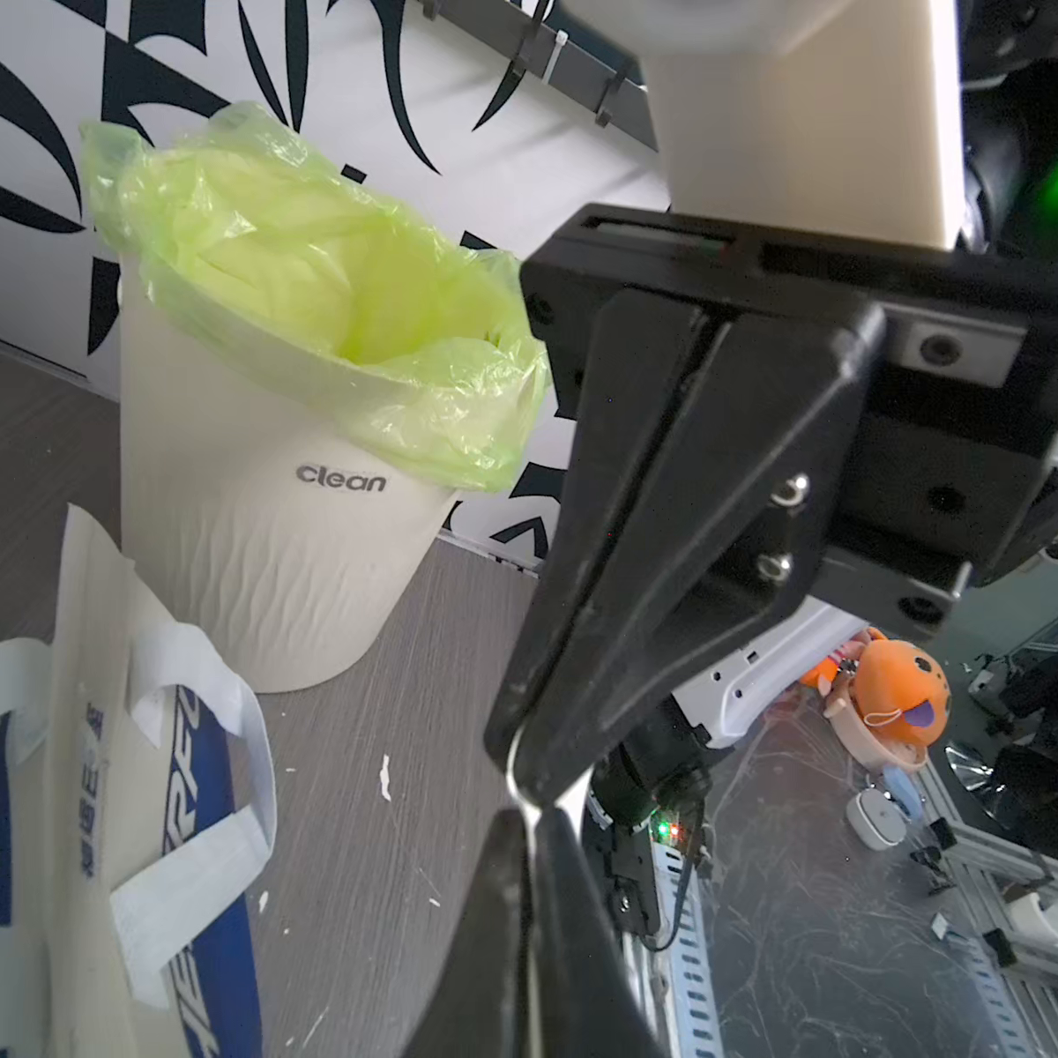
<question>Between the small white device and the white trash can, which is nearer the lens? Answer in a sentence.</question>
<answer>Measured from the camera, the closer of the white trash can and the small white device is the white trash can.</answer>
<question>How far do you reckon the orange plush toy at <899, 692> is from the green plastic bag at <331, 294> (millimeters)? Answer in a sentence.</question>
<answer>The estimated distance from the green plastic bag at <331, 294> to the orange plush toy at <899, 692> is 737mm.</answer>
